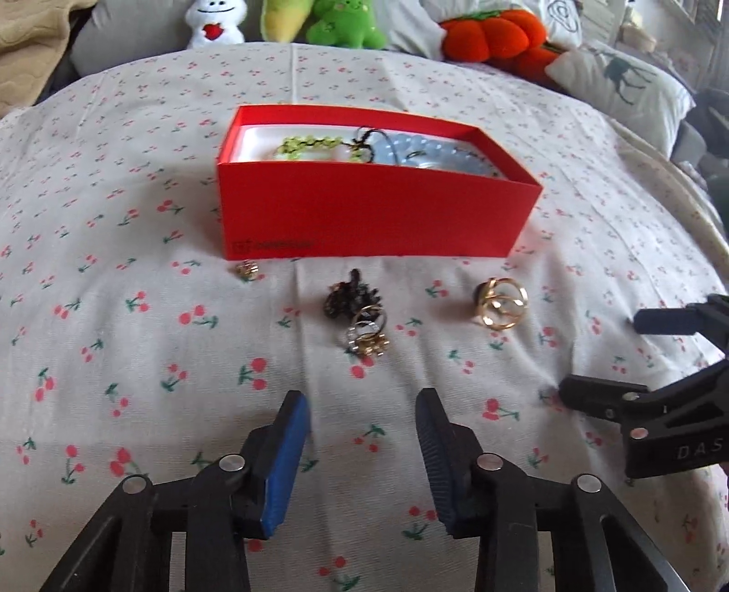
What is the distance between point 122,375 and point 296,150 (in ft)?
0.503

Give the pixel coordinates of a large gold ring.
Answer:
(501, 302)

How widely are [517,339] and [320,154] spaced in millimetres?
153

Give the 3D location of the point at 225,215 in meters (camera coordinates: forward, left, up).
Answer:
(0.149, 0.068, 0.044)

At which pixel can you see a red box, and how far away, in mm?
[374,213], 165 mm

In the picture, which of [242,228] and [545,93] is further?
[545,93]

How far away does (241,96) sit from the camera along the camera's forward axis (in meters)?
0.325

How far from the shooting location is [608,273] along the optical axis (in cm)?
21.2

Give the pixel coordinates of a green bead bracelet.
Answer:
[310,145]

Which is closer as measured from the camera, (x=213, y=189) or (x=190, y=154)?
(x=213, y=189)

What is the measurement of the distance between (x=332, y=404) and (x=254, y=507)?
6.5cm

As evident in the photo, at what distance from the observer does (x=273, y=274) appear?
0.540ft

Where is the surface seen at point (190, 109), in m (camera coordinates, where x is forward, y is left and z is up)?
(0.291, 0.196, 0.220)

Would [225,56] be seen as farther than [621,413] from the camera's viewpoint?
Yes

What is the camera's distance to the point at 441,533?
3.67 inches

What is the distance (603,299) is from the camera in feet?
0.630

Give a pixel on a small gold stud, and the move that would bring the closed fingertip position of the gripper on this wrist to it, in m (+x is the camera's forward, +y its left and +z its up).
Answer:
(247,269), offset (0.029, 0.059, 0.053)

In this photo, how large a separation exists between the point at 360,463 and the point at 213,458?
0.054 meters

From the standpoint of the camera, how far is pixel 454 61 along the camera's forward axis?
0.703 m

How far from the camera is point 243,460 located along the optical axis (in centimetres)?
7.4

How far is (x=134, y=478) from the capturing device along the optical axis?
60 millimetres

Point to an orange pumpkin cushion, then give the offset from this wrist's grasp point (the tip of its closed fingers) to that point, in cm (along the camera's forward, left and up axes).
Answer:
(492, 33), offset (46.4, -32.7, 72.9)
